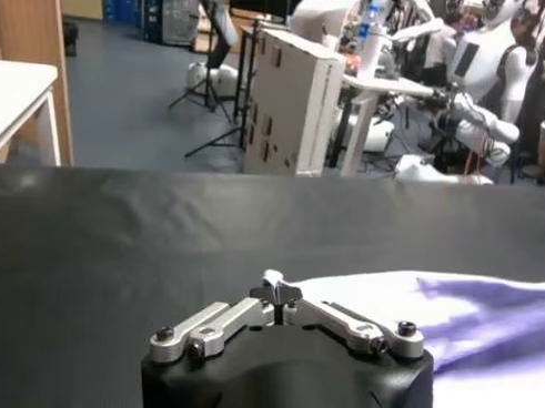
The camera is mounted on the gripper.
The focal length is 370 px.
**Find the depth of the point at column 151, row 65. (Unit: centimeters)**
432.7

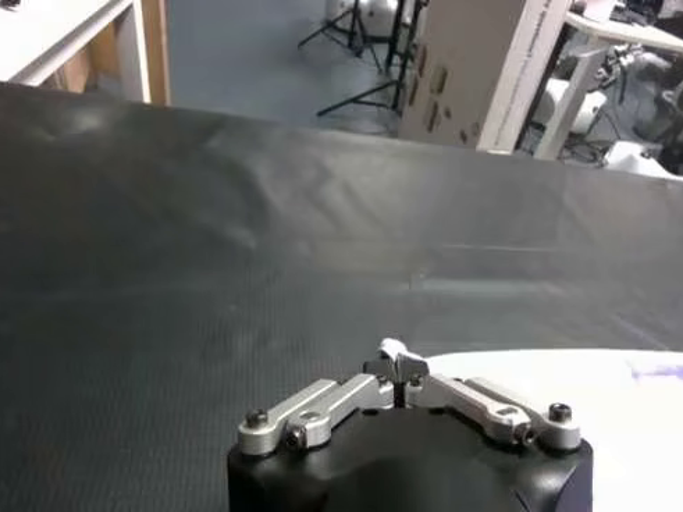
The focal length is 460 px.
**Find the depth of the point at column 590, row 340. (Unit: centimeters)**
27.4

